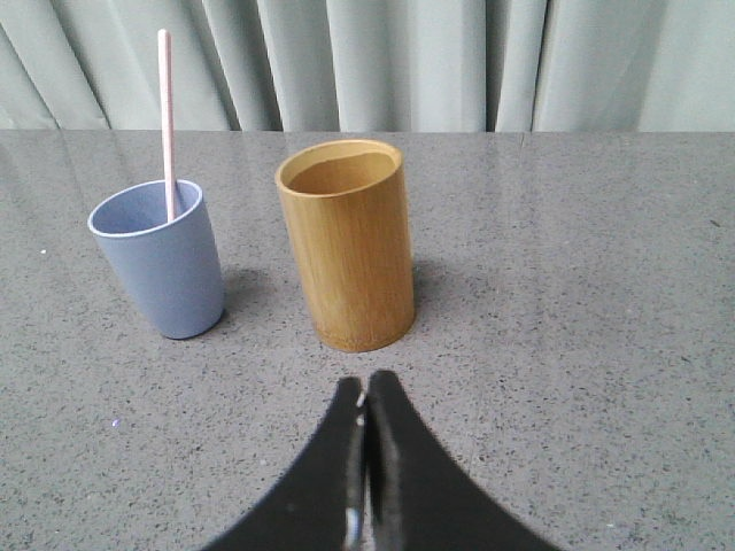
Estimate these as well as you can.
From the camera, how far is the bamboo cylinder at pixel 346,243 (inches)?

Estimated at 13.5 in.

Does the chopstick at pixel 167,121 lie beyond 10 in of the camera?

yes

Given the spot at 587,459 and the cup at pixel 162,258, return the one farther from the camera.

I'd go with the cup at pixel 162,258.

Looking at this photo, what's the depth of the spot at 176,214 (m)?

Depth: 0.423 m.

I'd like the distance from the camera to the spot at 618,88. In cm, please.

64.3 cm from the camera.

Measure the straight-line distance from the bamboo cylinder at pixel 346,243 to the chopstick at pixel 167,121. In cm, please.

Just about 17.0 cm.

